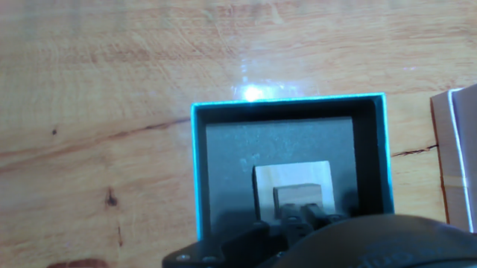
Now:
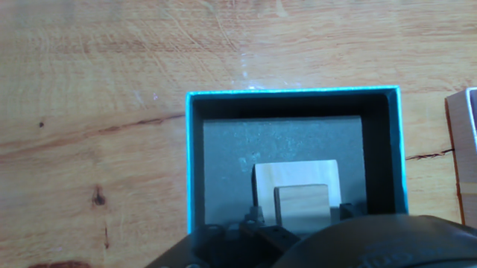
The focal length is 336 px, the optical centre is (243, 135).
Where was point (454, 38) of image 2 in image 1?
[439, 40]
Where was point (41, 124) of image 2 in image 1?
[54, 132]
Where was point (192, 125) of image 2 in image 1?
[197, 133]
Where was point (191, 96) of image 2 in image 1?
[195, 107]
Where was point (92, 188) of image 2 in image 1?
[105, 190]
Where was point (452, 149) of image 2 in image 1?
[436, 145]
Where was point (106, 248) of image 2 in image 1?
[120, 245]
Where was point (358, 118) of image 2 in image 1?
[350, 119]
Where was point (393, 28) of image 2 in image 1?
[382, 32]
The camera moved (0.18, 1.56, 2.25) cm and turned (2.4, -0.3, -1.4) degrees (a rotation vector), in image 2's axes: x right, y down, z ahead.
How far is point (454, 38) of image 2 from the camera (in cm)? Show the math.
Same point in image 1: (439, 40)
Lens distortion: small
With the camera's turn undone = (439, 40) rotated by (-2.4, 0.3, 1.4) degrees = (441, 60)
Parallax in y = 60 − 38 = 22 px
Pixels from centre = 60 − 135 = -75 px
Depth = (focal length × move down − pixels from centre × move ahead) ÷ parallax = (336 × 1.56 − (-75) × 2.25) ÷ 22 = (524.16 − (-168.75)) ÷ 22 = 692.91 ÷ 22 = 31.5 cm
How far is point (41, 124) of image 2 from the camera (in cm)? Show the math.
Same point in image 1: (54, 132)
Lens distortion: small
With the camera's turn undone = (54, 132) rotated by (-2.4, 0.3, 1.4) degrees = (56, 141)
Parallax in y = 141 − 124 = 17 px
Pixels from centre = 141 − 135 = 6 px
Depth = (focal length × move down − pixels from centre × move ahead) ÷ parallax = (336 × 1.56 − 6 × 2.25) ÷ 17 = (524.16 − 13.5) ÷ 17 = 510.66 ÷ 17 = 30.0 cm
